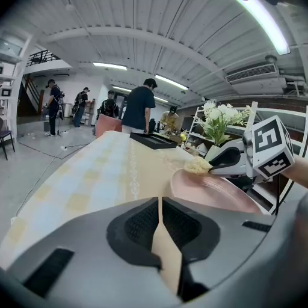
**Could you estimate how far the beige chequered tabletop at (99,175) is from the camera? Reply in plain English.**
The distance between the lens and the beige chequered tabletop at (99,175) is 18.0 cm.

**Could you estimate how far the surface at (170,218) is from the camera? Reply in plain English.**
The distance between the lens and the surface at (170,218) is 8.3 cm.

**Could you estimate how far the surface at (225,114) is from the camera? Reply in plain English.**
The distance between the lens and the surface at (225,114) is 25.5 cm.

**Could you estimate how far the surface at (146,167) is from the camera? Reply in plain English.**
The distance between the lens and the surface at (146,167) is 27.5 cm.

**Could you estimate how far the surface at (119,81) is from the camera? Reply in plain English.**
The distance between the lens and the surface at (119,81) is 402.1 cm.

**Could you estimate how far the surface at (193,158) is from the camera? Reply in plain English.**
The distance between the lens and the surface at (193,158) is 24.3 cm.

